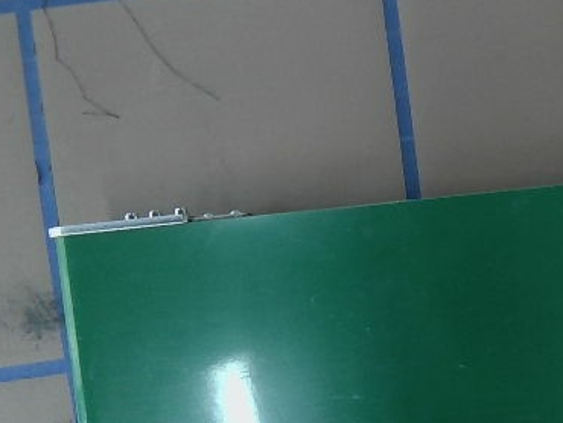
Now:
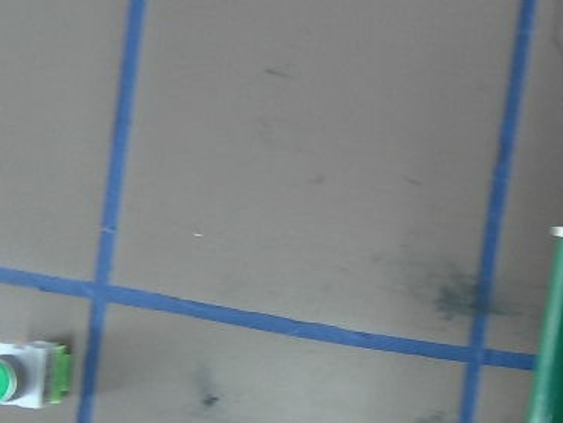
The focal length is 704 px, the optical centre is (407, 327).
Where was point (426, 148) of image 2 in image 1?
out of view
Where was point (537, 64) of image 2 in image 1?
[49, 85]
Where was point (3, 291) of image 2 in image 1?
out of view
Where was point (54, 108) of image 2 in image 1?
out of view
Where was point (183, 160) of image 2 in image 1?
out of view
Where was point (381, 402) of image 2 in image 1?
out of view
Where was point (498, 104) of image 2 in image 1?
[25, 130]
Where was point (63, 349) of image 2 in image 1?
out of view
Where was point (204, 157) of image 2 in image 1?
out of view
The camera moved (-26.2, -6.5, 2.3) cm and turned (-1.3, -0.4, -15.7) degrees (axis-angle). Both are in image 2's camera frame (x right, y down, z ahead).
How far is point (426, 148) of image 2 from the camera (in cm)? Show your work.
In image 1: out of view, so can't triangulate
Estimated depth ≈ 44.3 cm
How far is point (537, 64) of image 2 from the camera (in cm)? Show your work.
In image 1: (49, 85)
Lens distortion: small
With the camera's turn undone = (49, 85) rotated by (1.3, 0.4, 15.7) degrees = (133, -20)
Shift in x = 133 - 537 = -404 px
Pixels from centre = 133 - 407 = -274 px
Depth = (focal length * move right - pixels from centre * move ahead) / shift = (704 * (-26.2) - (-274) * 2.3) / (-404) = (-18444.8 - (-630.2)) / (-404) = -17814.6 / (-404) = 44.1 cm
